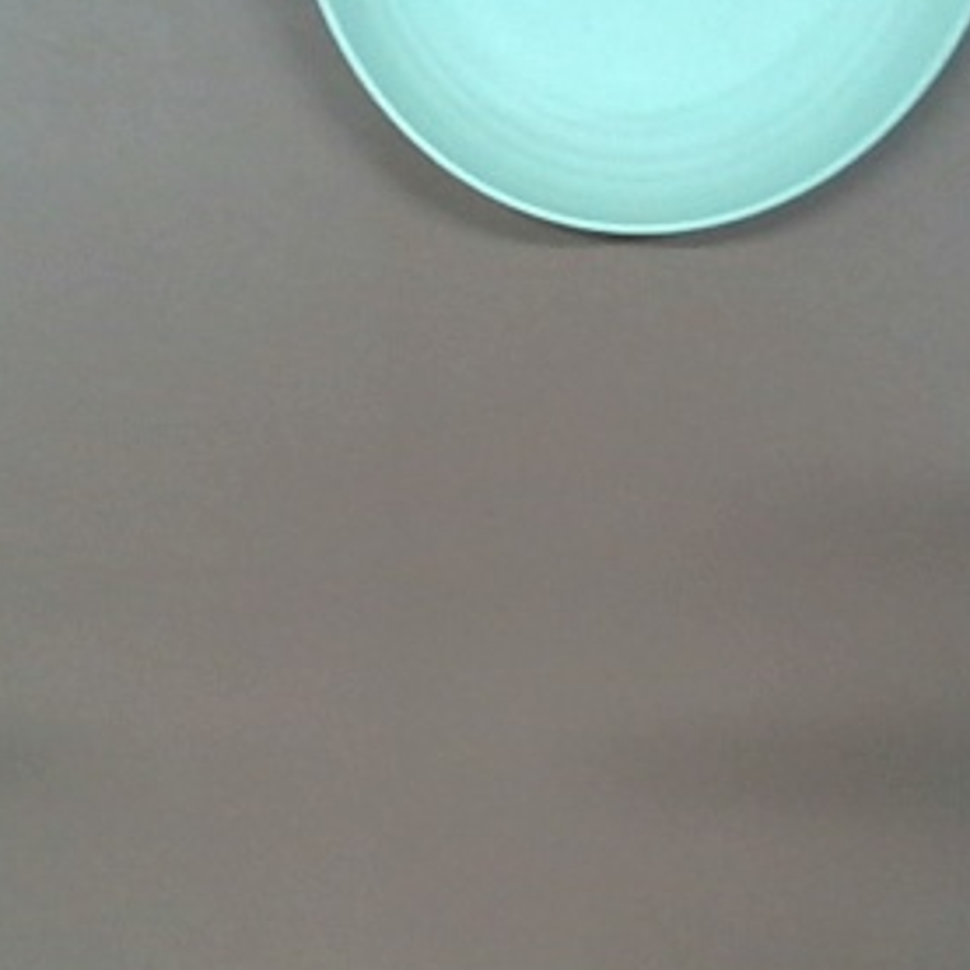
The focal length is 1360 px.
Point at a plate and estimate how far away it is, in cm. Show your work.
Location: (639, 29)
Endpoints: (334, 31), (961, 31)
Span in the image = 961 - 334 = 627 px
Real span: about 20.1 cm
Distance from the camera = focal length * real span / span in the image = 1360 * 20.1 / 627 = 43.6 cm
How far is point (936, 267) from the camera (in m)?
0.476
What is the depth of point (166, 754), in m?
0.545
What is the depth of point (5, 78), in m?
0.464
